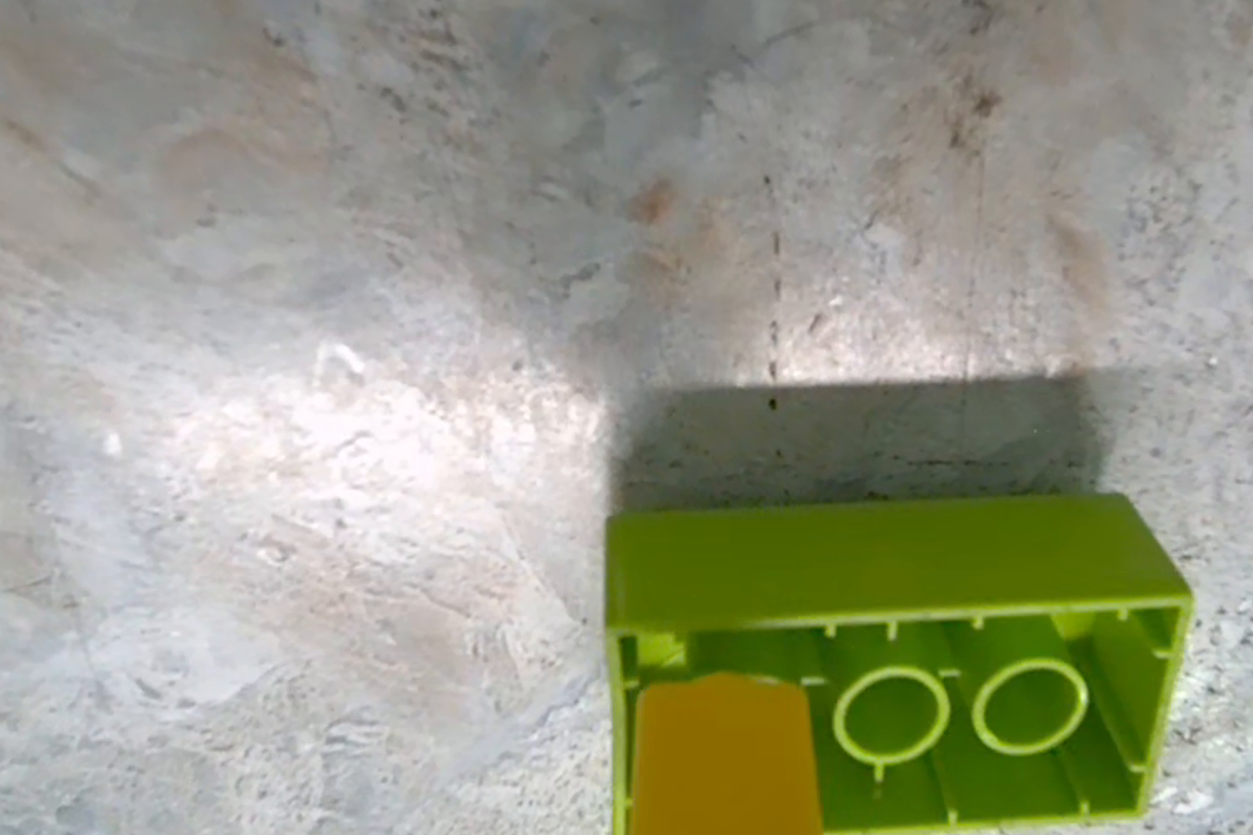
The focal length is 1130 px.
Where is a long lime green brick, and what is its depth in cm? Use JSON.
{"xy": [983, 630], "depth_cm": 13.1}
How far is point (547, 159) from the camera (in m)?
0.12
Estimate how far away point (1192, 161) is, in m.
0.13
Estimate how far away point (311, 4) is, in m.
0.11
